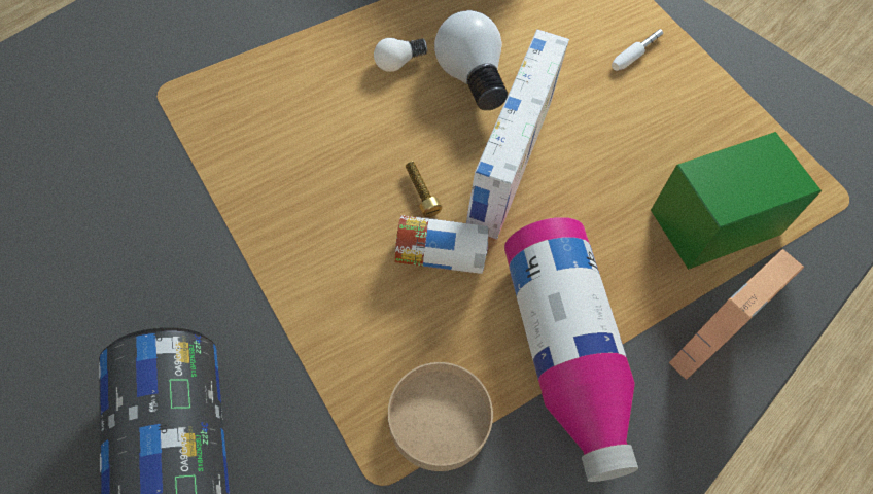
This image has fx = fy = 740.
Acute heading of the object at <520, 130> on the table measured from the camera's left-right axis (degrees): 69
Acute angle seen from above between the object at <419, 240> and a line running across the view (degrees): 7
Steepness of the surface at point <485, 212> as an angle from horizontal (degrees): 90
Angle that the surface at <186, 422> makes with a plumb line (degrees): 54
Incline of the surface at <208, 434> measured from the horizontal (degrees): 59
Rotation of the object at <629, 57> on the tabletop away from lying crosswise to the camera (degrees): 43
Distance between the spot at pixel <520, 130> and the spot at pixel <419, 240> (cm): 10
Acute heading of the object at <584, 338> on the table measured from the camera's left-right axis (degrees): 79
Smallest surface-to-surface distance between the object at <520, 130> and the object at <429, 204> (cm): 2
